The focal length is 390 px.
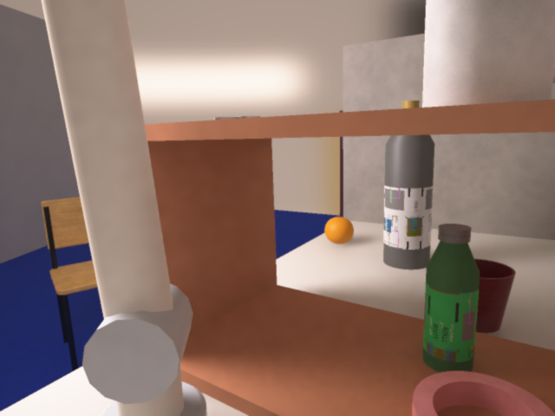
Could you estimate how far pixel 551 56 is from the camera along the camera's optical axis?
0.766 feet

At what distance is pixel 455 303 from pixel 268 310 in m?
0.260

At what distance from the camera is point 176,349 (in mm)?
288

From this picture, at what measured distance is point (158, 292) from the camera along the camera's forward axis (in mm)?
301

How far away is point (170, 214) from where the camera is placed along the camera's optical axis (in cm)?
45.5

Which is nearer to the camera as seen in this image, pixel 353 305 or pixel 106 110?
pixel 106 110

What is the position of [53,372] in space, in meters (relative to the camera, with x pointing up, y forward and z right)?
(-0.852, 2.037, -1.162)

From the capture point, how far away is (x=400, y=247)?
0.739 metres

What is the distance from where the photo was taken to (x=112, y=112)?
10.50 inches

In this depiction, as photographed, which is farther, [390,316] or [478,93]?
[390,316]

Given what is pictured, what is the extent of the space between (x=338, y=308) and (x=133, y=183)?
37.1cm

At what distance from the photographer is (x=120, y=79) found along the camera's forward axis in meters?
0.269

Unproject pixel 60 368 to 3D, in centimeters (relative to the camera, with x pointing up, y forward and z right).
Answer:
(-84.5, 206.5, -114.2)

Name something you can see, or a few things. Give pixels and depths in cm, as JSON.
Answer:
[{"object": "bottle", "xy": [451, 302], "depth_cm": 38.5}]

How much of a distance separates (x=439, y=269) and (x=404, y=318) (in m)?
0.156

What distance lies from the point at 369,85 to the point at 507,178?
16.18 inches

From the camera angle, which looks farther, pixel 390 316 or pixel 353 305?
pixel 353 305

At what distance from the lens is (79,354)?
219.0 centimetres
